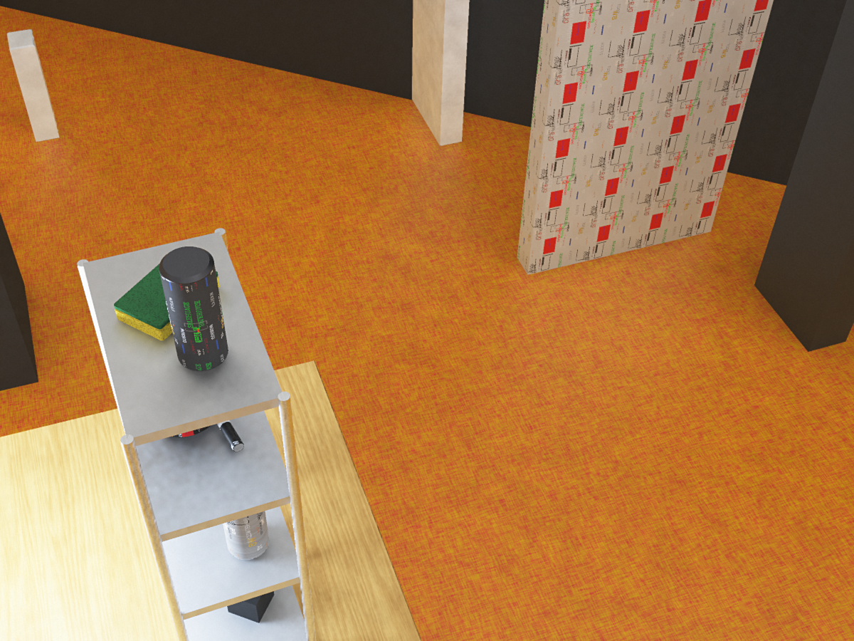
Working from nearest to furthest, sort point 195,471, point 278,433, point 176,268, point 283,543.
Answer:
1. point 176,268
2. point 195,471
3. point 283,543
4. point 278,433

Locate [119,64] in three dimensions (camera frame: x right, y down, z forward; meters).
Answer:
(-1.010, -0.840, 3.581)

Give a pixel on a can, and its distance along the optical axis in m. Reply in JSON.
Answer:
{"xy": [194, 308], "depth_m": 1.071}

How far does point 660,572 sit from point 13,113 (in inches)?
93.91

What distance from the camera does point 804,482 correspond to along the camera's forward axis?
2455 mm

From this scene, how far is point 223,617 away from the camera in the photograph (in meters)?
1.513

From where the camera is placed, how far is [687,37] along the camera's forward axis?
2.528m

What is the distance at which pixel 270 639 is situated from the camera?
149.0 cm

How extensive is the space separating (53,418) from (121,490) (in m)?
0.954

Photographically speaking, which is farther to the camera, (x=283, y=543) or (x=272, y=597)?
(x=272, y=597)

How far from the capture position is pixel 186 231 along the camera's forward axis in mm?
3008

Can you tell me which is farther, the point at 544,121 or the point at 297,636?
the point at 544,121

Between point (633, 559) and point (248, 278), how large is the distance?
1.240 meters

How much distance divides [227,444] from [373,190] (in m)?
1.933

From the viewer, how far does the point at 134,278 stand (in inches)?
48.69

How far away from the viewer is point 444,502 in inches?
94.39

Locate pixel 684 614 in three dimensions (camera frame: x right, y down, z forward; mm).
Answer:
(523, 597, 2218)

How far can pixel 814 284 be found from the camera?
2.642 meters
